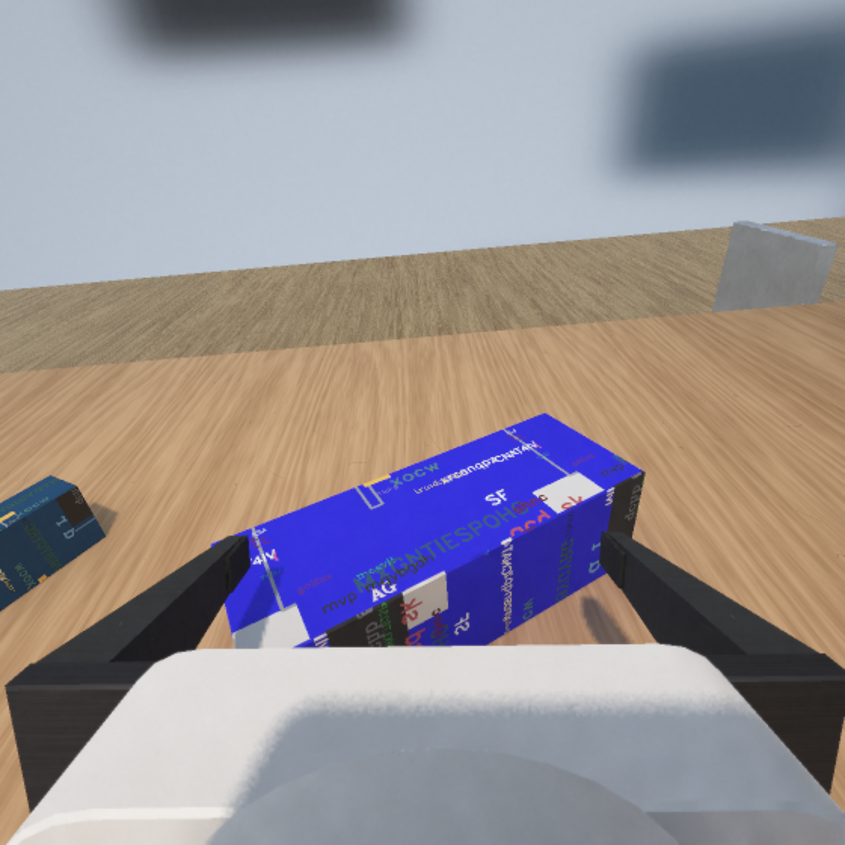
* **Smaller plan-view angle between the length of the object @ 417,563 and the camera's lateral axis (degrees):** 29 deg
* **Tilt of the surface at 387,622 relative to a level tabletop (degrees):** 90 deg
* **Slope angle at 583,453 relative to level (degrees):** 0 deg
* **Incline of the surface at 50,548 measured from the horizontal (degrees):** 90 deg
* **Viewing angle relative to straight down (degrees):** 59 deg
